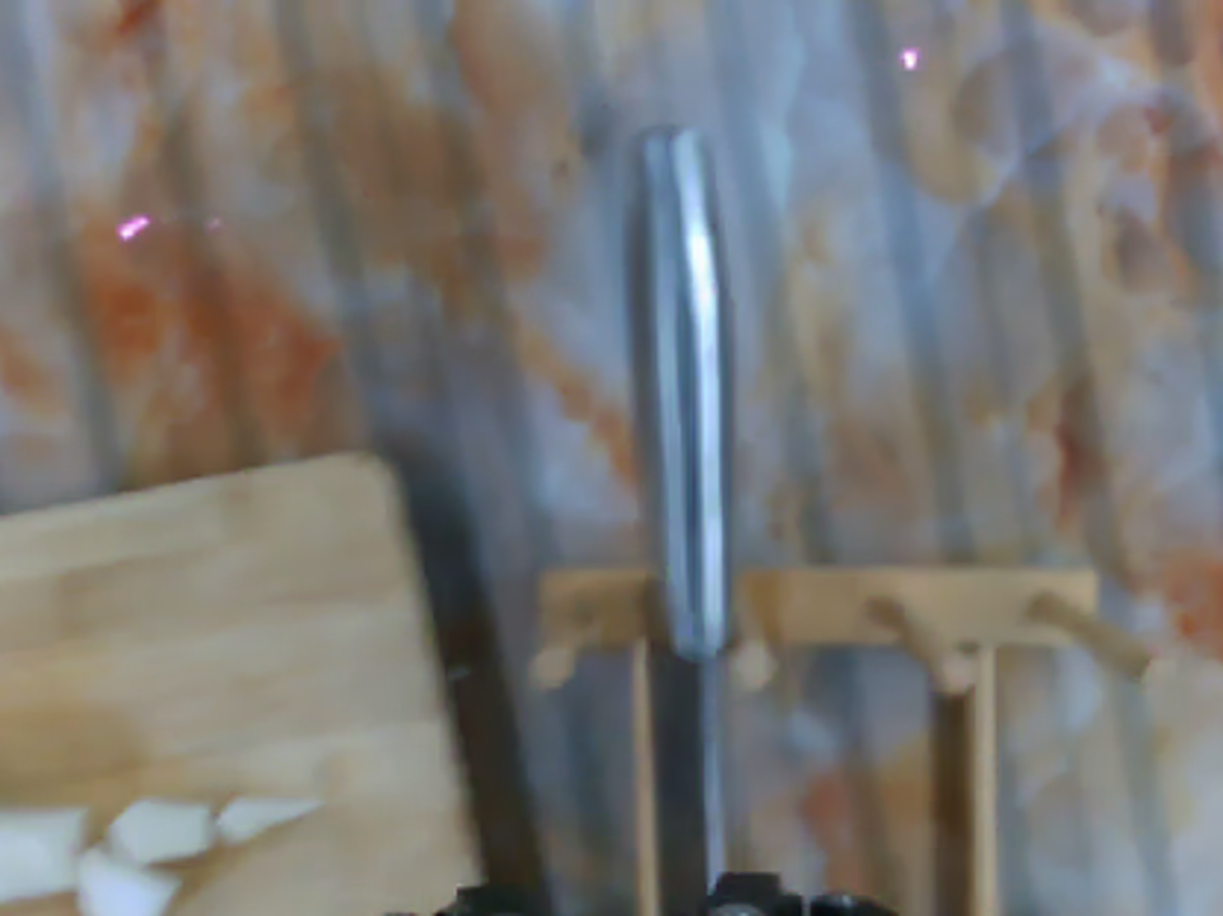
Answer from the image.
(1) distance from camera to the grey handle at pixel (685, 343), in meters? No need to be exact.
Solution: 0.30 m
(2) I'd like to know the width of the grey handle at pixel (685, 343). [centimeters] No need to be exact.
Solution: 2 cm
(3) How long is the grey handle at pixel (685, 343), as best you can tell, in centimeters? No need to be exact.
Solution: 12 cm
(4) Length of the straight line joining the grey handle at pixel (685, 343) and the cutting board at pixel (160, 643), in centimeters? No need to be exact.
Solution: 19 cm
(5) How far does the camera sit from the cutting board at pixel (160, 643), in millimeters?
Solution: 385 mm
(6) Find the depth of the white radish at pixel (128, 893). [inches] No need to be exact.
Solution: 15 in
